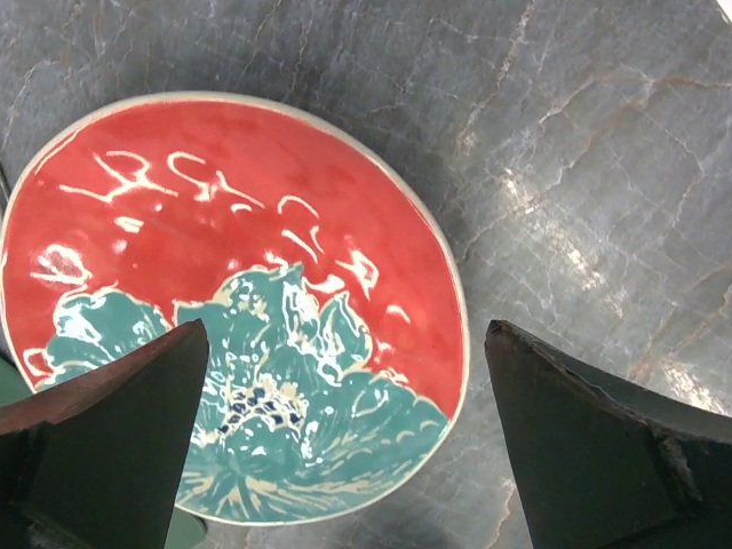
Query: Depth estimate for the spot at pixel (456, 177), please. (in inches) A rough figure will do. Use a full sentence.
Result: Seen from the camera, the spot at pixel (456, 177) lies at a depth of 8 inches.
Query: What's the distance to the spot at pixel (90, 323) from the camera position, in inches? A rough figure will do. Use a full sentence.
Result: The camera sees the spot at pixel (90, 323) at a depth of 9 inches.
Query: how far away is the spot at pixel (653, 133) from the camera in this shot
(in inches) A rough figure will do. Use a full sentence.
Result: Seen from the camera, the spot at pixel (653, 133) lies at a depth of 8 inches.
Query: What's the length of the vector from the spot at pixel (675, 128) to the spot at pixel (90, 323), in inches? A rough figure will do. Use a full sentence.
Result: The distance of the spot at pixel (675, 128) from the spot at pixel (90, 323) is about 11 inches.
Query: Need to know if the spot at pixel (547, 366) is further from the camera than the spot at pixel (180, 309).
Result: no
